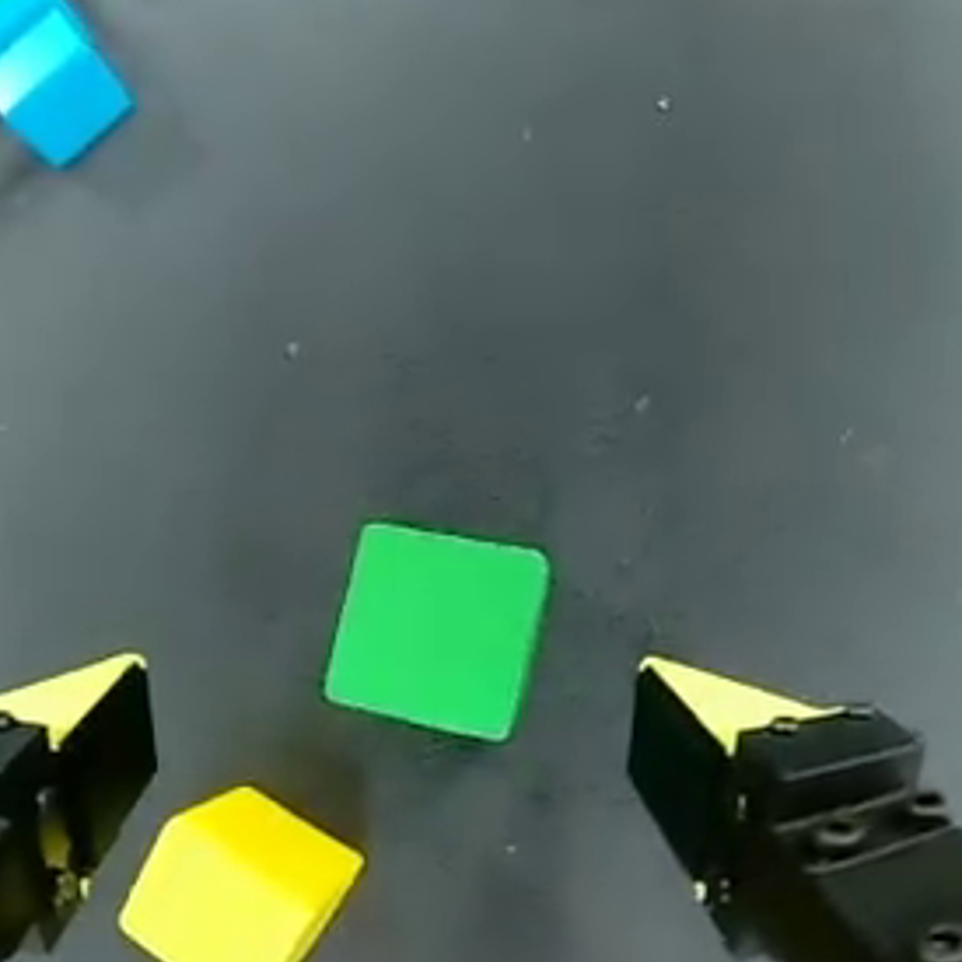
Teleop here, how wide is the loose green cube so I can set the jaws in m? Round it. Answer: 0.03 meters
